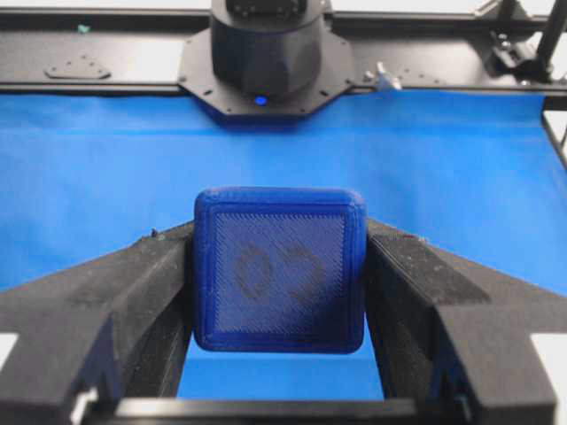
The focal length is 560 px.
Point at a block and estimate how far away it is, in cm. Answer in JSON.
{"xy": [279, 270], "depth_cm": 13.7}
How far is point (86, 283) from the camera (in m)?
0.106
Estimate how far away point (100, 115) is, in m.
0.615
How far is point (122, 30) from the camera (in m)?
0.738
